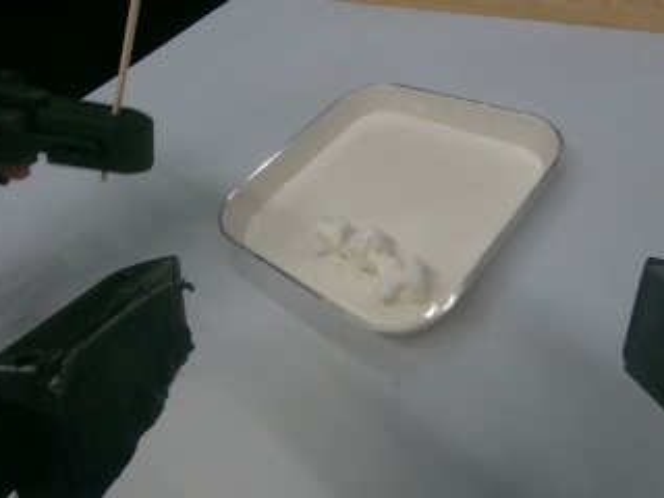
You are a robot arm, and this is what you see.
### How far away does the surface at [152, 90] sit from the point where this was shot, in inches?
It's about 17.5 in away.

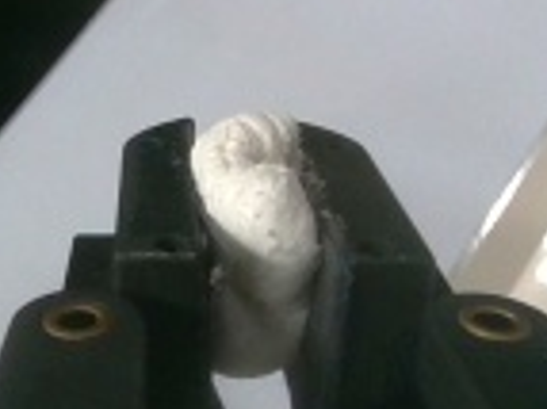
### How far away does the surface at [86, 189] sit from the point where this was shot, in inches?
It's about 15.6 in away.

